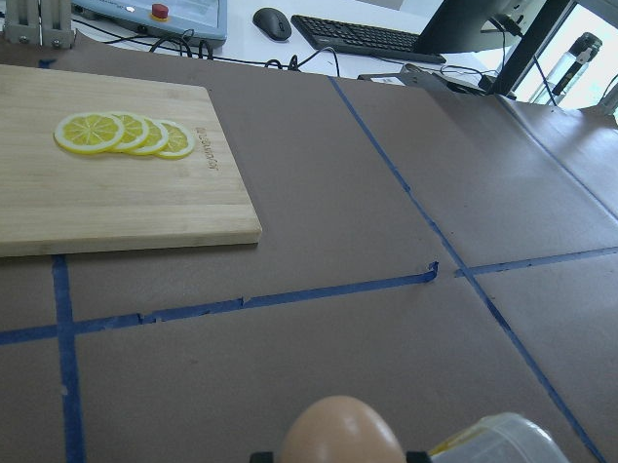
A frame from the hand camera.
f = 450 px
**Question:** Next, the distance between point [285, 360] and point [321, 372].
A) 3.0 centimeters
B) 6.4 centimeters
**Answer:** A

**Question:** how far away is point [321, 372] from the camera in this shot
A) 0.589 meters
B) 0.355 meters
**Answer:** B

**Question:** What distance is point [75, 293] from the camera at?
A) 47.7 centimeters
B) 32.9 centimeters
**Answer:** B

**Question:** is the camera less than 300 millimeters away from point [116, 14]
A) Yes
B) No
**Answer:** B

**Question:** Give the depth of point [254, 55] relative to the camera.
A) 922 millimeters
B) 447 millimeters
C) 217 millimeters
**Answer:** A

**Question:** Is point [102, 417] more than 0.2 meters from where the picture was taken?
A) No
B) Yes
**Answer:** B

